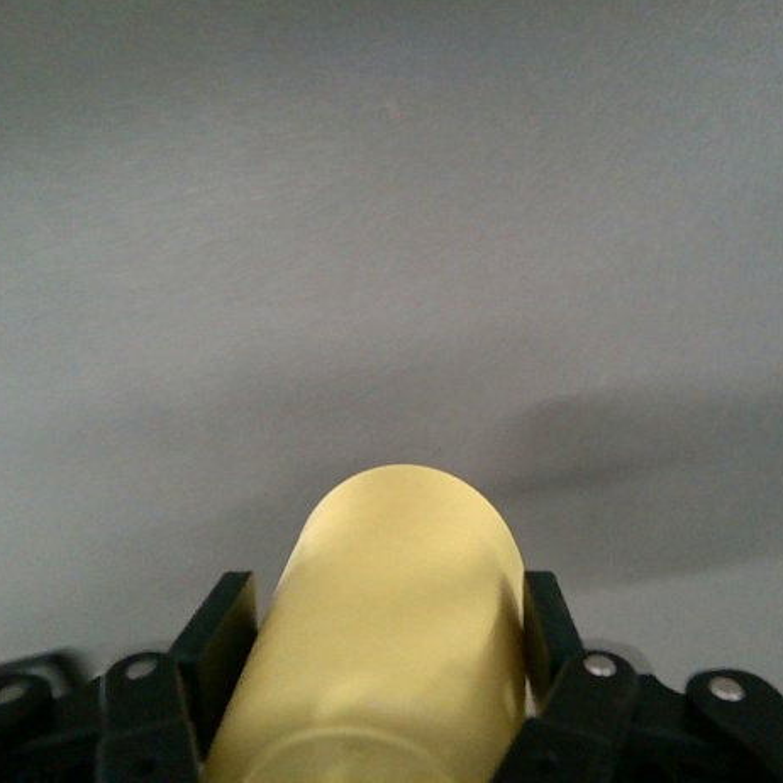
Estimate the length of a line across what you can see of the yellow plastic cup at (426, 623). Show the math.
Physical size ≈ 5.4 cm
Edges: (263, 623), (521, 623)
Size in pixels = 521 - 263 = 258 px
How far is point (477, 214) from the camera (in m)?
0.24
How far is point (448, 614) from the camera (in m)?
0.12
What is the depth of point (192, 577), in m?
0.30
